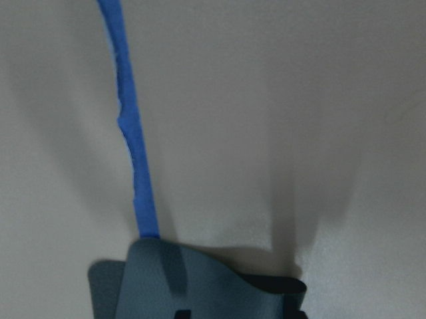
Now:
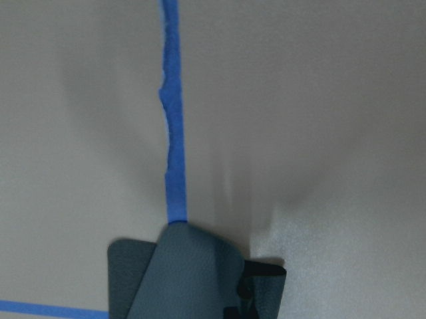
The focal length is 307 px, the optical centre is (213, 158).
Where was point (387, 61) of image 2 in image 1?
[340, 75]
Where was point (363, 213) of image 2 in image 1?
[335, 225]
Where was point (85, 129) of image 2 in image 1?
[49, 162]
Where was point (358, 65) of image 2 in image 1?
[311, 81]
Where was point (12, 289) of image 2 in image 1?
out of view
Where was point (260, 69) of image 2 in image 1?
[215, 91]
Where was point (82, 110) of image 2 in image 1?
[43, 143]
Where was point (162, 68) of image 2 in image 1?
[118, 97]
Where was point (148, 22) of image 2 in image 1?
[98, 53]
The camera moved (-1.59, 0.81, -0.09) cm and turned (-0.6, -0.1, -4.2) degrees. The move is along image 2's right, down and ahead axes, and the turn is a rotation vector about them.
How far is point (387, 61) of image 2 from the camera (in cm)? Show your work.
Match in image 1: (340, 75)
Lens distortion: small
Without the rotation = (340, 75) rotated by (0.6, 0.1, 4.2) degrees = (347, 81)
Shift in x = 347 - 387 = -40 px
Pixels from centre = 347 - 213 = 134 px
Depth = (focal length × move right - pixels from centre × move ahead) / shift = (307 × (-1.59) - 134 × (-0.09)) / (-40) = (-488.13 - (-12.06)) / (-40) = -476.07 / (-40) = 11.9 cm
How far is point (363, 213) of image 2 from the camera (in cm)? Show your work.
Match in image 1: (335, 225)
Lens distortion: small
Without the rotation = (335, 225) rotated by (0.6, 0.1, 4.2) degrees = (330, 230)
Shift in x = 330 - 363 = -33 px
Pixels from centre = 330 - 213 = 117 px
Depth = (focal length × move right - pixels from centre × move ahead) / shift = (307 × (-1.59) - 117 × (-0.09)) / (-33) = (-488.13 - (-10.53)) / (-33) = -477.6 / (-33) = 14.5 cm
